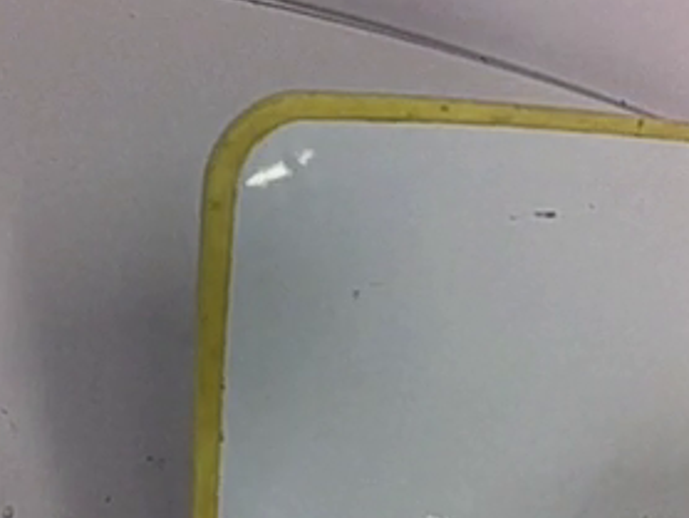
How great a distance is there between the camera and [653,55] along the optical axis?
2.288 feet

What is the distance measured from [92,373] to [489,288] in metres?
0.188

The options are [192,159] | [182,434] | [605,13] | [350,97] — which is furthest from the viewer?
[605,13]

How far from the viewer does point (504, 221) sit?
0.214 meters

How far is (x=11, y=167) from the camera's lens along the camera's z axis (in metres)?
0.389

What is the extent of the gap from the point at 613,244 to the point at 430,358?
0.226 ft

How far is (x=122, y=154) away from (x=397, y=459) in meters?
0.263

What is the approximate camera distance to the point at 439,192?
0.655 feet

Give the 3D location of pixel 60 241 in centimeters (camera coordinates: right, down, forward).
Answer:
(-13.0, -1.0, 37.3)

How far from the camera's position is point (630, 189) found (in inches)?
9.30

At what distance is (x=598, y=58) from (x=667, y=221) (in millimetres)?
489

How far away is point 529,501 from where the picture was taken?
0.861ft

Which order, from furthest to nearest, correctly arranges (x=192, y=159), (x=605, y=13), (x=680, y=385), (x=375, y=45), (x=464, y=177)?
(x=605, y=13) → (x=375, y=45) → (x=192, y=159) → (x=680, y=385) → (x=464, y=177)

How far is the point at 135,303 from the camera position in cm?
36.8

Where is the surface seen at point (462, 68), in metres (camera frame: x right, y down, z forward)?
(0.087, -0.144, 0.620)

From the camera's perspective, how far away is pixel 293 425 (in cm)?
20.0

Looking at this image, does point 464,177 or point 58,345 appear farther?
point 58,345

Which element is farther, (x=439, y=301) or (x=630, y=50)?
(x=630, y=50)

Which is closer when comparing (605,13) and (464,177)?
(464,177)

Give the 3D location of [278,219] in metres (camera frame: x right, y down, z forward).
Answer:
(-0.014, -0.009, 0.181)

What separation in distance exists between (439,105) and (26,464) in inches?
8.25

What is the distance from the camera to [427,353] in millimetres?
215

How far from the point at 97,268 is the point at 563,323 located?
0.718 feet
